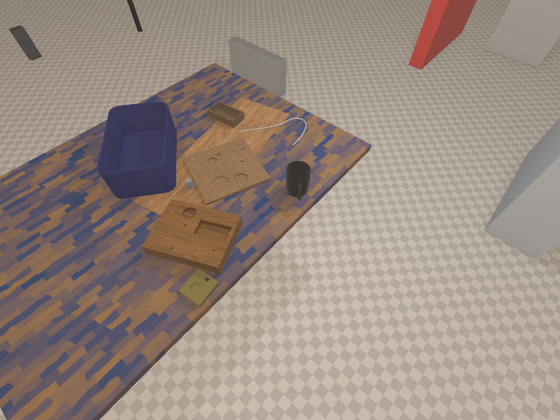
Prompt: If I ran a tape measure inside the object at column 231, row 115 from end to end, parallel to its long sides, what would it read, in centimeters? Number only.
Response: 11.2

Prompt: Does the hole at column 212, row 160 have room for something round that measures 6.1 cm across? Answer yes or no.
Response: no

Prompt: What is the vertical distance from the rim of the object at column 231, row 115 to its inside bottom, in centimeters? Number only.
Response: 2.5

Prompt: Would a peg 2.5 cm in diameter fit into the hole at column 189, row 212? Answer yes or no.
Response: yes

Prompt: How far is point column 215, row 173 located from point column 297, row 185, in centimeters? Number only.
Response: 27.3

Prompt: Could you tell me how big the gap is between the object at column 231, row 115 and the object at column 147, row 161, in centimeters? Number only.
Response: 13.4

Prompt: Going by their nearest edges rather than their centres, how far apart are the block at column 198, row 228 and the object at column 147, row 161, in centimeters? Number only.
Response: 6.4

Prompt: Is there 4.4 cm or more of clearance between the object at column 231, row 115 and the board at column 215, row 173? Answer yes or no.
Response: yes

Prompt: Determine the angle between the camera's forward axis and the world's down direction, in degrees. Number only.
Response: 36

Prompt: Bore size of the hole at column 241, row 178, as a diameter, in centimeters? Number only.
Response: 4.8

